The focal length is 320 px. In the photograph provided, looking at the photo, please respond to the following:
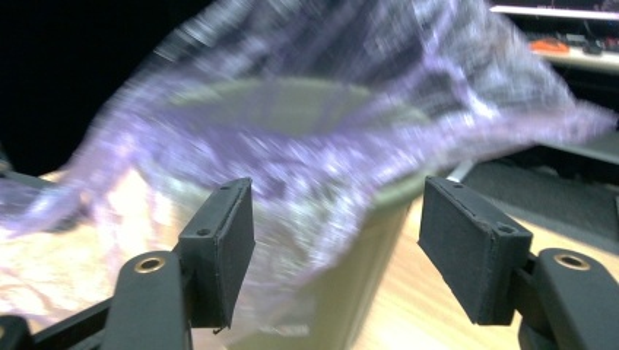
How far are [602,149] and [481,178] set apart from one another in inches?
21.58

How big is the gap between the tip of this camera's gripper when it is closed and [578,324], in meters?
0.074

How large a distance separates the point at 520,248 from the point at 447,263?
0.071 ft

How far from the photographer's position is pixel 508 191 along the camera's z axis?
67.27 inches

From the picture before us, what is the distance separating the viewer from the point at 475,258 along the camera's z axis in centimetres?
7.4

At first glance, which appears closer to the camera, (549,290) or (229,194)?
(549,290)

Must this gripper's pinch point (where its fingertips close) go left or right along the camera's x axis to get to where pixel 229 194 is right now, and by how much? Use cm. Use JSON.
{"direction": "left", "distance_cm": 3.1}

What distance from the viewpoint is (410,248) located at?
0.408 meters

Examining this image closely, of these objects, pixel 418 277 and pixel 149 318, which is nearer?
pixel 149 318

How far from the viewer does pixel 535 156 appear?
6.315ft

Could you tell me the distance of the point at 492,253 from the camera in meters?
0.069

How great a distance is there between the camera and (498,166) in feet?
6.366

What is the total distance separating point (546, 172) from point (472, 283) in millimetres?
2294

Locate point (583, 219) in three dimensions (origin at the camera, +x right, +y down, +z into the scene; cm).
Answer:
(133.7, 21.8, 153.5)

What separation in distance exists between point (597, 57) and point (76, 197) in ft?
5.405

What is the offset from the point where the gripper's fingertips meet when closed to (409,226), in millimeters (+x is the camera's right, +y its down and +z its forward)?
(132, 66, 333)

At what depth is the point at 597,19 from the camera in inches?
54.02

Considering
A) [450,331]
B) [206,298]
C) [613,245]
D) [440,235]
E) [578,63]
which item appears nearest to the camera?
[206,298]

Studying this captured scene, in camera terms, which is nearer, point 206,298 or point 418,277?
point 206,298

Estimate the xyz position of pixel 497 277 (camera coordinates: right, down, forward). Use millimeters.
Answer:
(42, 23, 70)

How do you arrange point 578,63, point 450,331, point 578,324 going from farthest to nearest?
1. point 578,63
2. point 450,331
3. point 578,324

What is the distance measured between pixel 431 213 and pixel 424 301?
28.9 centimetres

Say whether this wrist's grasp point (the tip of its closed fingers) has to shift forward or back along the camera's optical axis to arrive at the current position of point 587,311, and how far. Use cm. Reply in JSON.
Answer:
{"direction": "back", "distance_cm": 6.2}

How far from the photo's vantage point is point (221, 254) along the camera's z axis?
69 millimetres

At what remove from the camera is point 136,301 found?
0.178 feet

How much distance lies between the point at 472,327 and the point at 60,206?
36.1 centimetres

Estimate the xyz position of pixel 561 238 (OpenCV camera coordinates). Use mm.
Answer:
(353, 89, 440)
